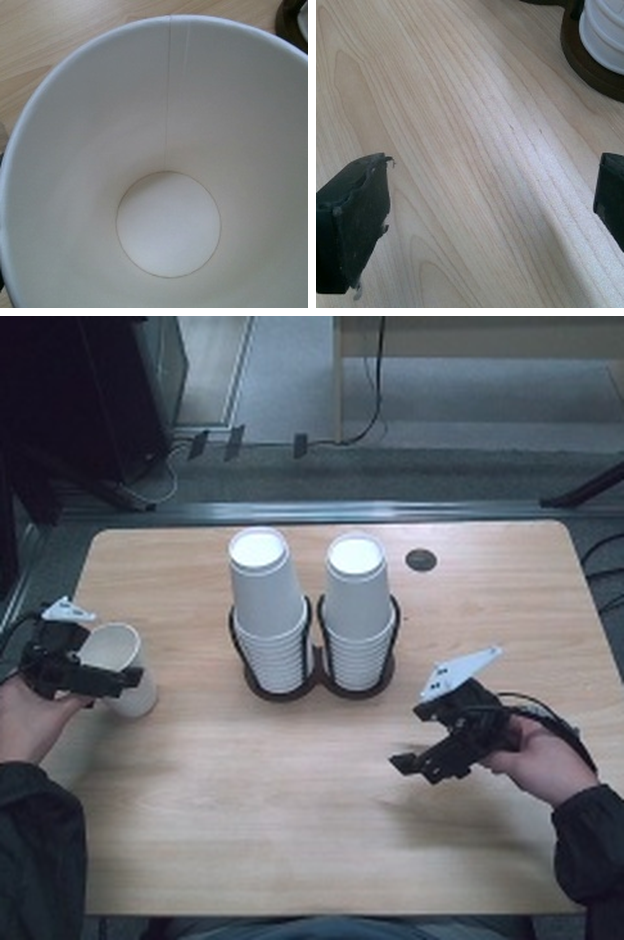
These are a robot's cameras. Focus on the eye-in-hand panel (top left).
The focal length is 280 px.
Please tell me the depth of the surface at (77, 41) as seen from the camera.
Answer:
20.6 cm, roughly.
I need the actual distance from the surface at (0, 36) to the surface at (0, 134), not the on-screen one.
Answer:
Roughly 8.2 cm in a straight line.
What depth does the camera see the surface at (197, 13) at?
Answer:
It's about 22.4 cm away.
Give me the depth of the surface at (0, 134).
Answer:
Roughly 17.7 cm from the viewpoint.
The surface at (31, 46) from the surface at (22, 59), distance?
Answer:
Close to 1.3 cm.
